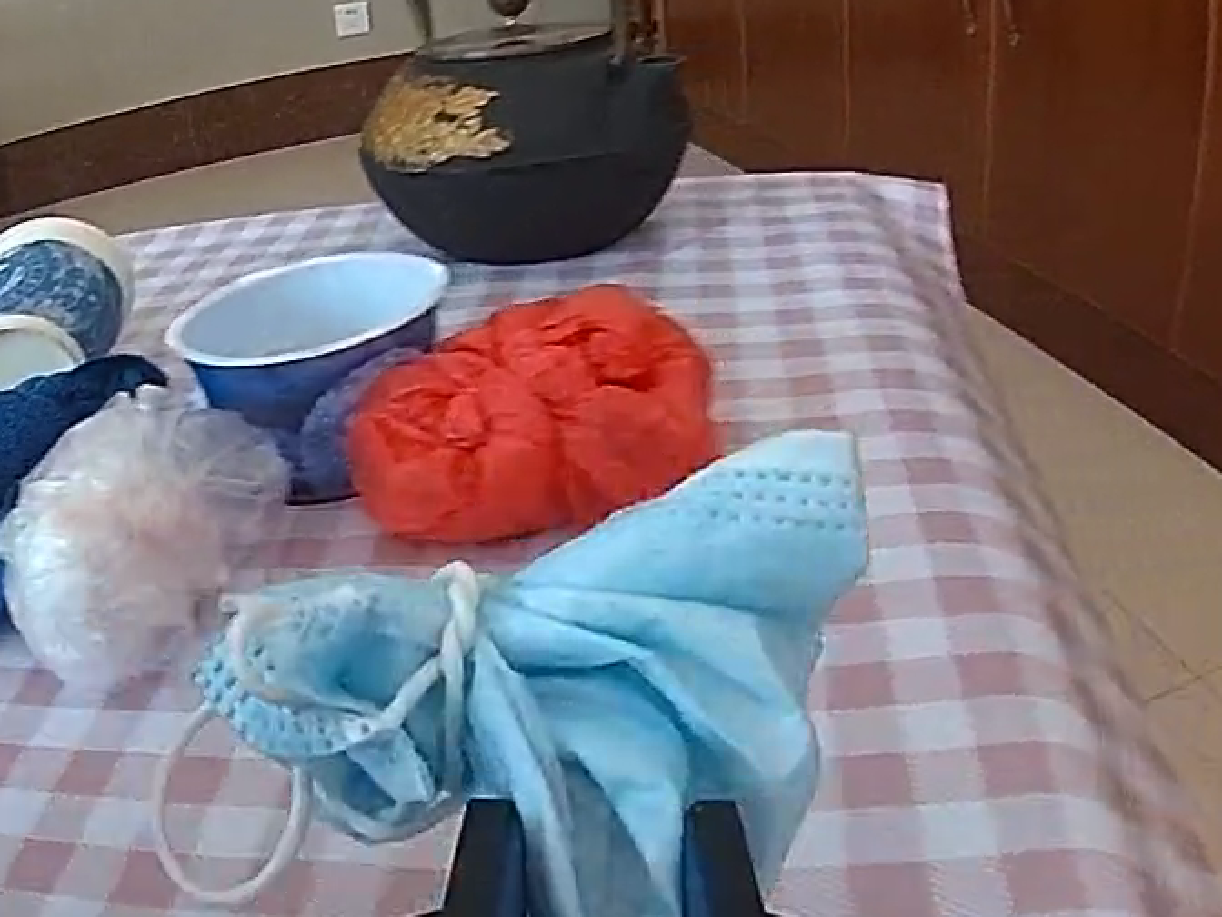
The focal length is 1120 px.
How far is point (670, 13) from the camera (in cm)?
222.2
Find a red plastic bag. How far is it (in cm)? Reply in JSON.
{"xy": [562, 412], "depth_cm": 27.9}
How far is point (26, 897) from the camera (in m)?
0.205
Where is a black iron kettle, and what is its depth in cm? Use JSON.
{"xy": [522, 141], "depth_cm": 42.1}
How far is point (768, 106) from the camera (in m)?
1.923
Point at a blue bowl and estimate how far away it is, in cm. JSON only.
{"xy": [300, 312], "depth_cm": 35.5}
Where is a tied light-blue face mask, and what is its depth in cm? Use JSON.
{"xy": [624, 683], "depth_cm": 12.0}
